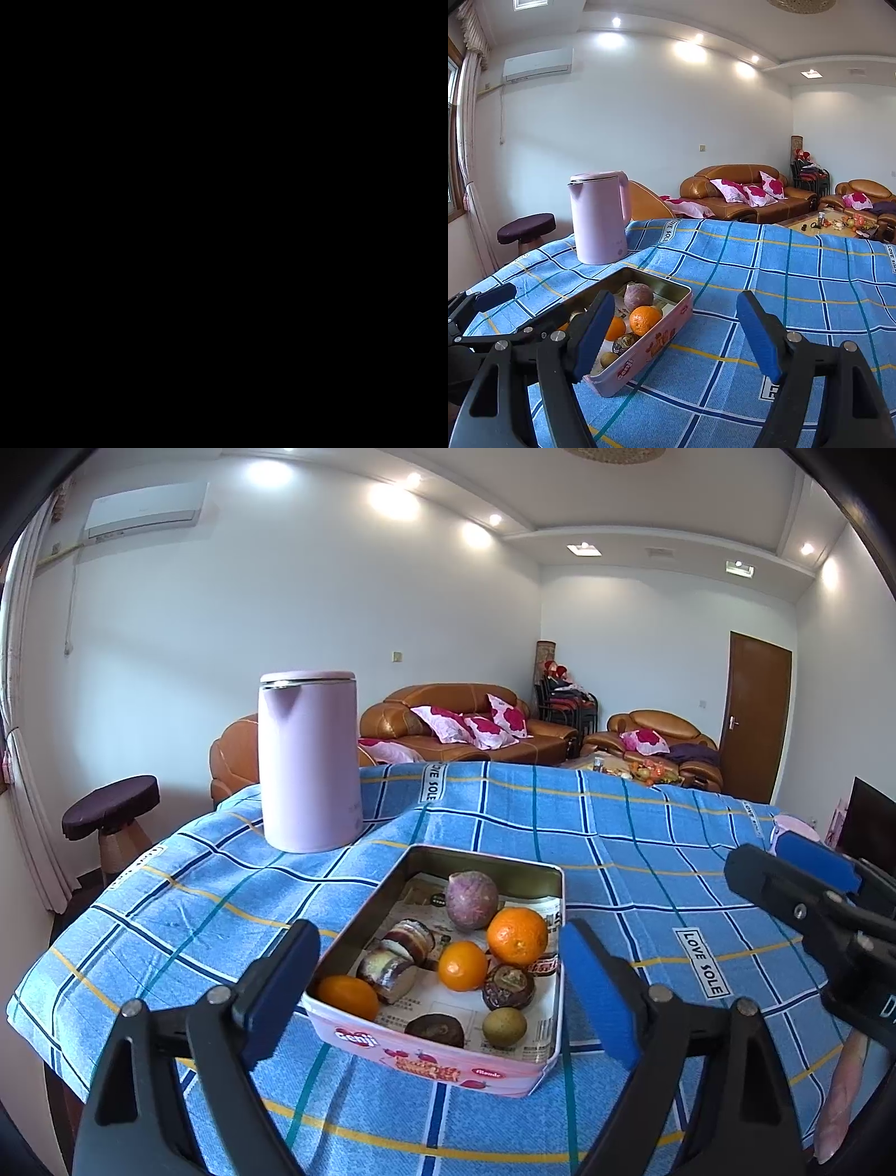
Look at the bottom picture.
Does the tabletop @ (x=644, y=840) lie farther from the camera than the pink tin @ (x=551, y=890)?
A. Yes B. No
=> A. Yes
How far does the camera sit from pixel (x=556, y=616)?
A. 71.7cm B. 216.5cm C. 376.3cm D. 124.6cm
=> C. 376.3cm
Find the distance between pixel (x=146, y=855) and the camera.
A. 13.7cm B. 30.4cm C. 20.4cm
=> B. 30.4cm
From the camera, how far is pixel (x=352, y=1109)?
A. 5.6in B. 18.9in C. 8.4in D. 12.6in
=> A. 5.6in
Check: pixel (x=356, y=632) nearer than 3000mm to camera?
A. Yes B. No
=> A. Yes
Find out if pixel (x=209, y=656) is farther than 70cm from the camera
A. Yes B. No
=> A. Yes
